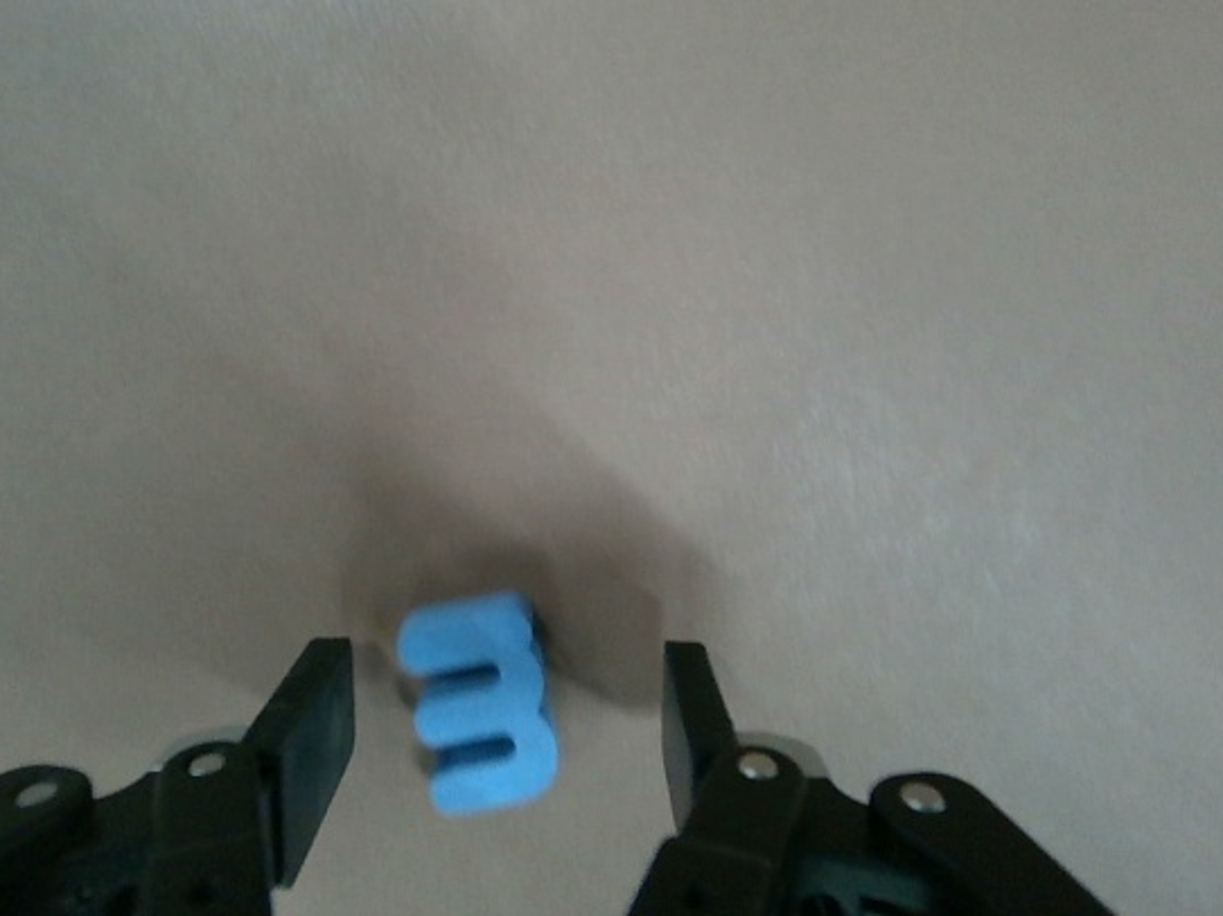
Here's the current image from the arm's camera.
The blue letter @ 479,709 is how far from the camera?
14.8 cm
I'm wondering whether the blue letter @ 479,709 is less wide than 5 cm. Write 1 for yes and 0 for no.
1
